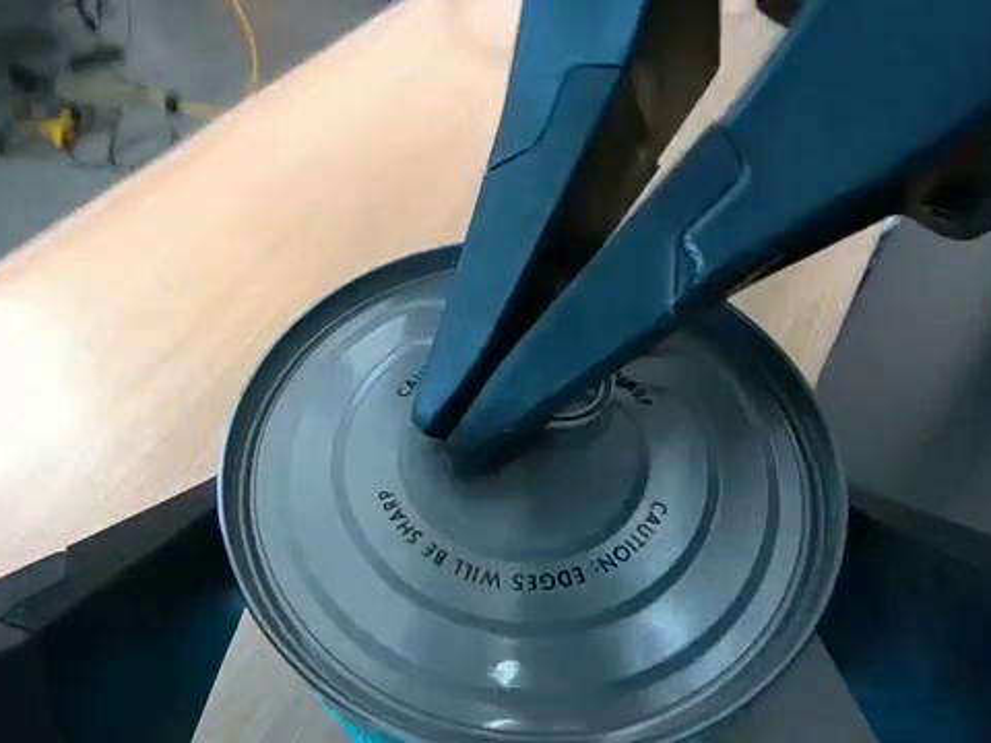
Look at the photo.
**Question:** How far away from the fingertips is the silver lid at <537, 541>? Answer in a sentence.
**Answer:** The Euclidean distance from the gripper fingertips to the silver lid at <537, 541> is 2.5 cm.

